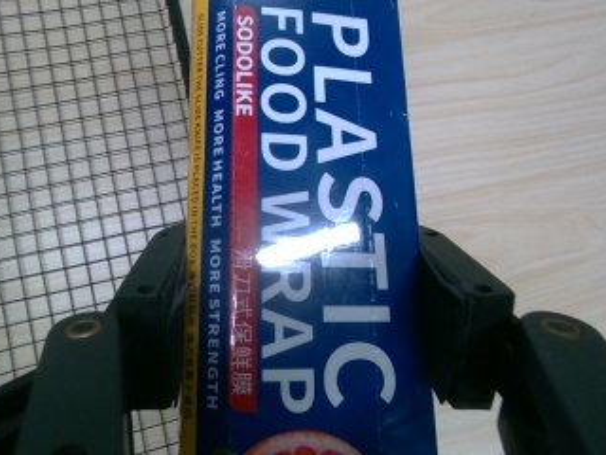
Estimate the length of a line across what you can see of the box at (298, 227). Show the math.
Actual size: about 4.9 cm
Edge pixels: (188, 227), (415, 227)
Size in the image = 415 - 188 = 227 px
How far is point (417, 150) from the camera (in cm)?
28.4
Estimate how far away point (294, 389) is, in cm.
7.9
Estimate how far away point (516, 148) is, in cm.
29.3
